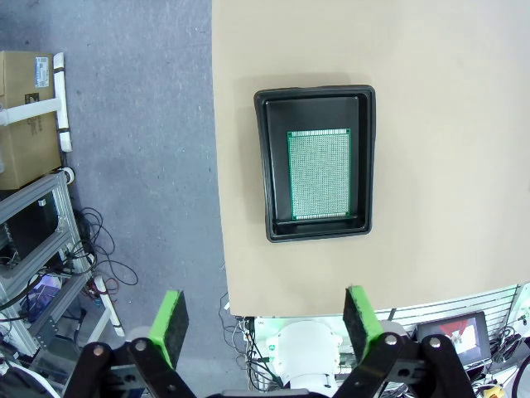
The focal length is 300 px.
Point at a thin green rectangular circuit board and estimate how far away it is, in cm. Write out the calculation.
Position in the image: (319, 174)
Endpoints: (290, 175), (349, 172)
Apparent span = √((349 - 290)² + (175 - 172)²) = 59 px
Actual span ≈ 7.7 cm
Depth = focal length · actual span / apparent span = 300 · 7.7 / 59 = 39.2 cm
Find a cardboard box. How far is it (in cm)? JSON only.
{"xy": [31, 148], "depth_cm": 101.6}
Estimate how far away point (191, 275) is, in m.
1.511
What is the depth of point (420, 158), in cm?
37.1
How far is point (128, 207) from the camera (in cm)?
136.6
